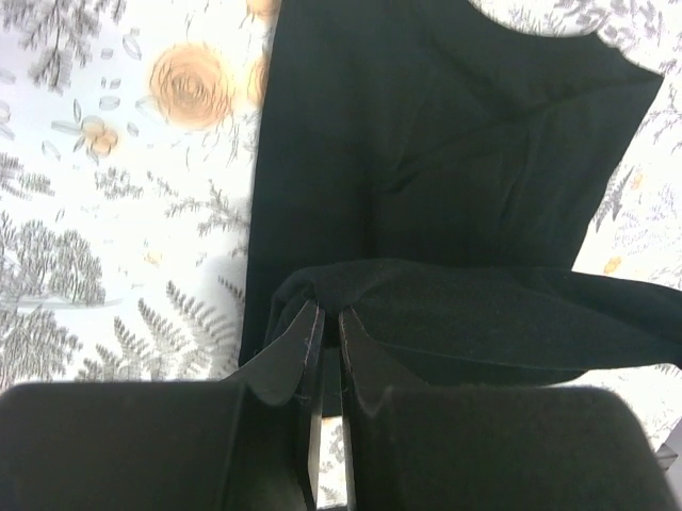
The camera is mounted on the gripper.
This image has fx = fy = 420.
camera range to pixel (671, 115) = 33.1 cm
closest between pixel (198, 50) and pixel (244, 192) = pixel (198, 50)
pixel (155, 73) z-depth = 19.7 cm
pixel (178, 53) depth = 19.7 cm
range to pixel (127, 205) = 21.8 cm
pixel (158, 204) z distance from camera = 22.4 cm
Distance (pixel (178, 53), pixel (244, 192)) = 7.6 cm
